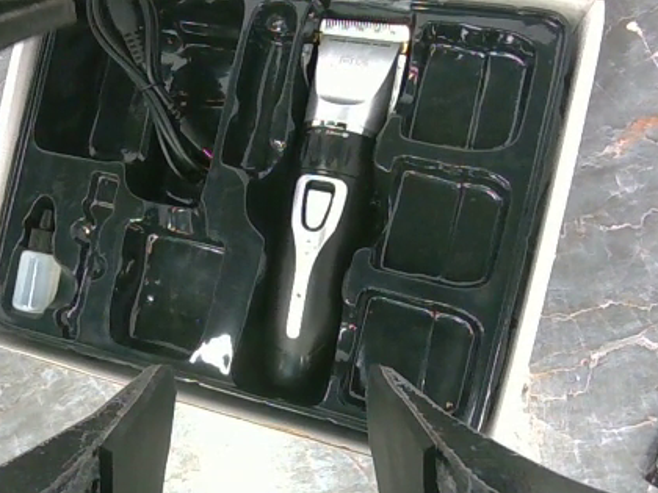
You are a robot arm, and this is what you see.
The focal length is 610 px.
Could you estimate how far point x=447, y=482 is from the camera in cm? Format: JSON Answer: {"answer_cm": 8.3}
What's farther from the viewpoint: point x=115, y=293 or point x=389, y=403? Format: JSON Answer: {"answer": "point x=115, y=293"}
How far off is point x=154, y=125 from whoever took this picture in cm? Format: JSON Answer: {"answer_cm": 32.4}
